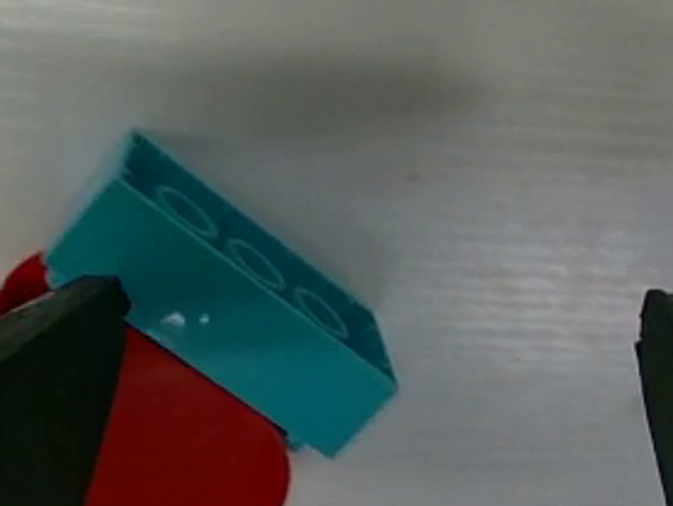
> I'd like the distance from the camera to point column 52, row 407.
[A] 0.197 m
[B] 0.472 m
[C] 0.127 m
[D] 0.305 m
C
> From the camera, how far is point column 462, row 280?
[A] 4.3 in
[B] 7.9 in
B
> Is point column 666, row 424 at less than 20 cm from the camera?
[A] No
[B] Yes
B
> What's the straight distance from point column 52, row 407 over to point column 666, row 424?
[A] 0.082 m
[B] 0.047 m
A
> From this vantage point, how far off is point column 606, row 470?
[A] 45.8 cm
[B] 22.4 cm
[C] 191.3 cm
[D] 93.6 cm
B
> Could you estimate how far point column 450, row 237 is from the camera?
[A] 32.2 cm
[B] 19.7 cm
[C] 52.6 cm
B
